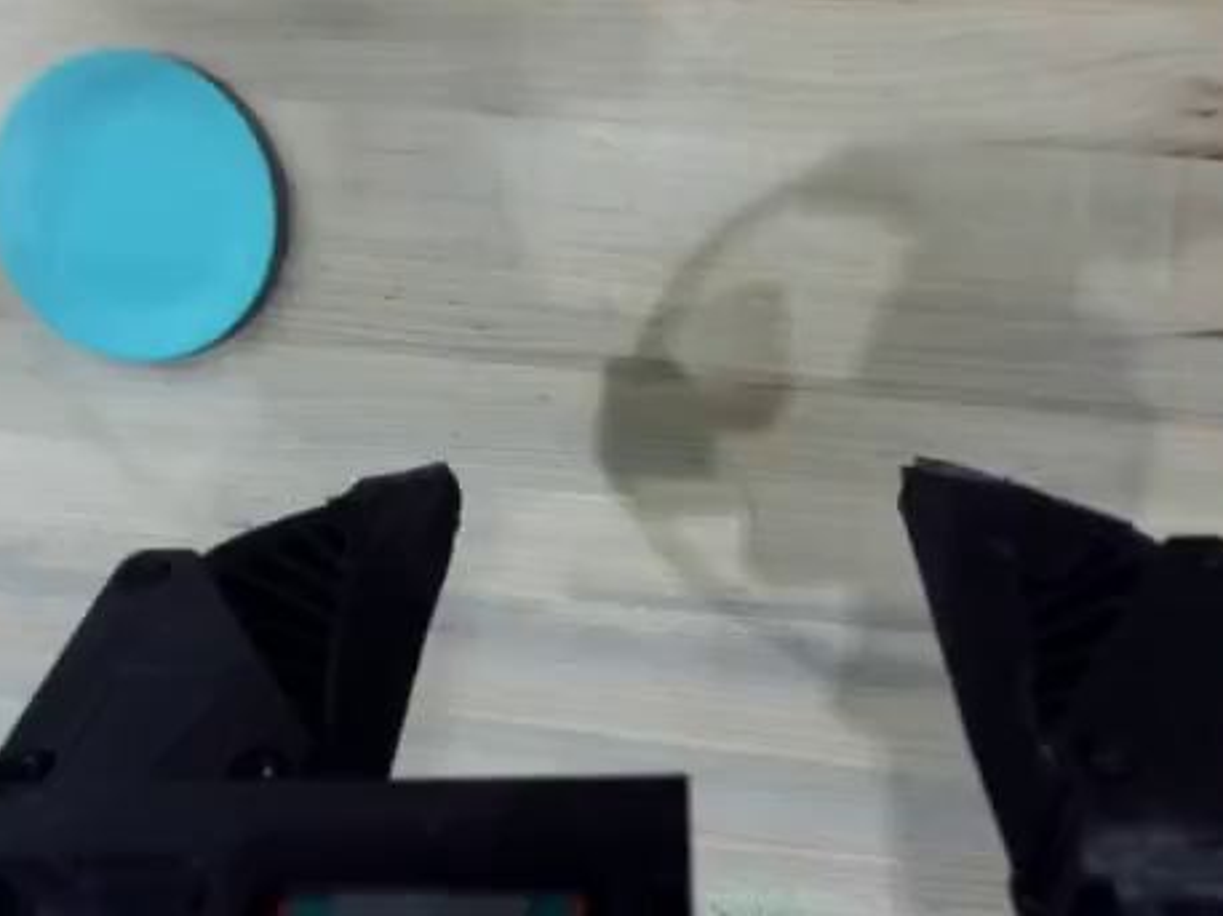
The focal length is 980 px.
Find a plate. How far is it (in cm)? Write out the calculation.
Position in the image: (134, 206)
Edge pixels: (136, 49), (136, 359)
Apparent size = 359 - 49 = 310 px
True size ≈ 11.5 cm
Distance = focal length · true size / apparent size = 980 · 11.5 / 310 = 36.4 cm
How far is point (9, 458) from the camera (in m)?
0.398
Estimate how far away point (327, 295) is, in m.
0.372
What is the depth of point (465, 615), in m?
0.386
